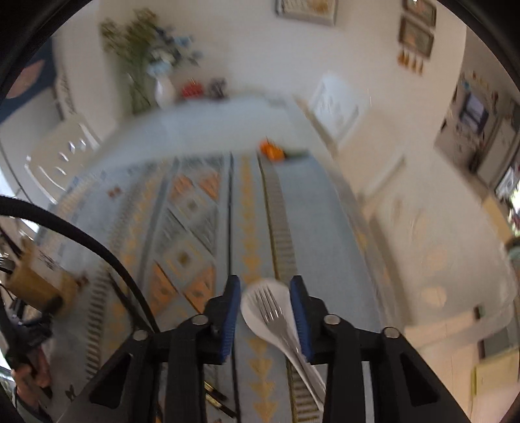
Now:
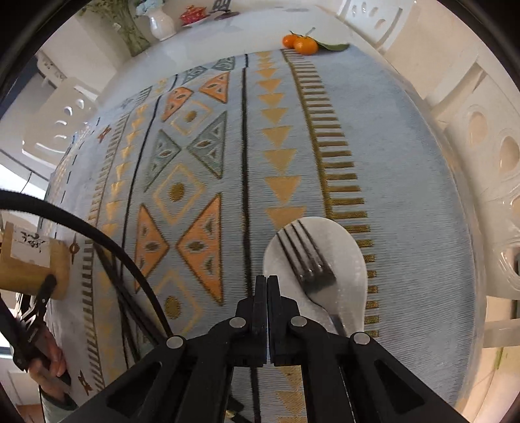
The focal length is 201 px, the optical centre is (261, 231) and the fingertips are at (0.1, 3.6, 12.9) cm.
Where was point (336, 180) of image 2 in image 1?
[284, 263]
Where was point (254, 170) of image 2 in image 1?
[235, 252]
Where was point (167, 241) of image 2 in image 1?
[176, 288]
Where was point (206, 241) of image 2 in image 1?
[204, 291]
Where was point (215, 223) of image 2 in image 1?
[210, 281]
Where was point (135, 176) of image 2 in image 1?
[148, 240]
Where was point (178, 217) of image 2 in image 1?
[183, 274]
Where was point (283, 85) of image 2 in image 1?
[256, 192]
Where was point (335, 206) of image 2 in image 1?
[282, 278]
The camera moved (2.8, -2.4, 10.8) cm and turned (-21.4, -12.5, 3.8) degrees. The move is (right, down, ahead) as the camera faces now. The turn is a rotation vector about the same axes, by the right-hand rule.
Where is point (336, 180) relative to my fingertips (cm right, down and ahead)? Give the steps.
Match in image 1: (284, 263)
Lens distortion: small
Corrected for the turn = (284, 263) rotated by (21.4, 12.5, -3.8) degrees = (331, 183)
Disparity in x = 331 - 336 = -5 px, too small to triangulate
Depth by eye ≈ 14.3 cm
Right of the camera ≈ 5.8 cm
Down from the camera ≈ -3.9 cm
Offset = (right, down, depth) - fingertips = (5.8, -3.9, 14.3) - (0.1, 3.6, 12.9) = (5.7, -7.5, 1.4) cm
Would the fingertips close on that exact spot? no
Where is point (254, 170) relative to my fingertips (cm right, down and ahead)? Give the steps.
Match in image 1: (235, 252)
Lens distortion: small
Corrected for the turn = (235, 252) rotated by (21.4, 12.5, -3.8) degrees = (278, 176)
Disparity in x = 278 - 254 = 24 px
Pixels from centre = 278 - 261 = 17 px
Depth = (focal length · move right - pixels from centre · move ahead) / disparity = (201 · 2.8 - 17 · 10.8) / 24 = (562.8 - 183.6) / 24 = 379.2 / 24 = 15.8 cm
Right of the camera = (x - centre x) · depth / focal length = (254 - 261) · 15.8 / 201 = -0.6 cm
Down from the camera = (y - centre y) · depth / focal length = (170 - 231) · 15.8 / 201 = -4.8 cm
Offset = (right, down, depth) - fingertips = (-0.6, -4.8, 15.8) - (0.1, 3.6, 12.9) = (-0.7, -8.4, 2.9) cm
Would the fingertips close on that exact spot? no
